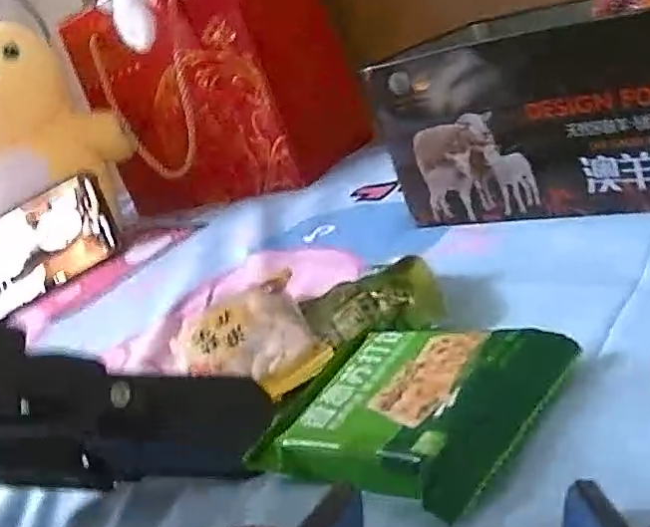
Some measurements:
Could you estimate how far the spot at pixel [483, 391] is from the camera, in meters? 0.186
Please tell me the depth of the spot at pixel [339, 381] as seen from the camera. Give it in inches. 8.7
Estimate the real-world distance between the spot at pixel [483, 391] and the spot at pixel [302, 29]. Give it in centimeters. 41.9
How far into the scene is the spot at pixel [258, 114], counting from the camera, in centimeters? 52.9
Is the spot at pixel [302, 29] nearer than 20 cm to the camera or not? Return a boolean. False
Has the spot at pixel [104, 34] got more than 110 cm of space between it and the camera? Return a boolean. False
